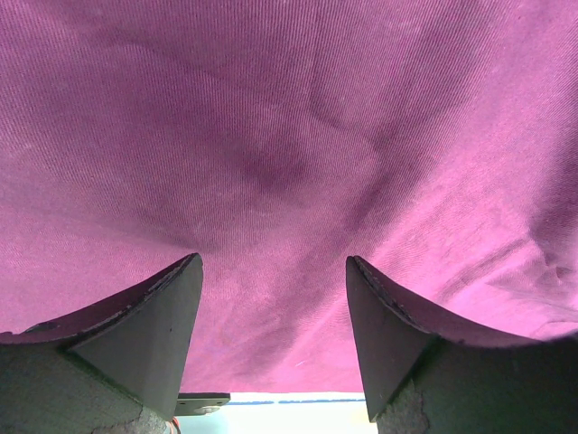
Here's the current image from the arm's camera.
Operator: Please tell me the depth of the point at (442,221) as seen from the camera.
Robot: 17.3 centimetres
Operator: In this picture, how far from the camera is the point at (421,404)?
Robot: 6.7 centimetres
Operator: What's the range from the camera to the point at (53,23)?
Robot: 8.3 centimetres
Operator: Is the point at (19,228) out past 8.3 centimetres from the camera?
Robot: yes
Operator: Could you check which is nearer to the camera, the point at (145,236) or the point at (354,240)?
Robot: the point at (145,236)
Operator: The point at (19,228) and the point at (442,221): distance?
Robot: 18.2 centimetres
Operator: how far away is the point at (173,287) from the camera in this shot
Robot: 11.2 centimetres
